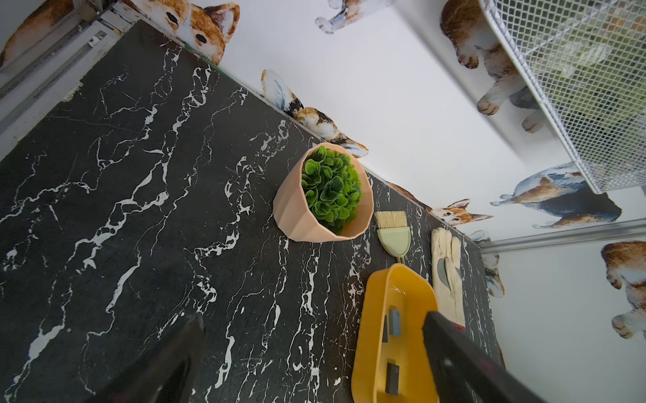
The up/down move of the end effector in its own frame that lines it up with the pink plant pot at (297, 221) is 3.2 inches down.
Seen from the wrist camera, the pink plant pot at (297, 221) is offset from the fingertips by 1.0 inches to the left.
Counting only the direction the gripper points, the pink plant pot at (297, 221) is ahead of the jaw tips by 8.0 inches.
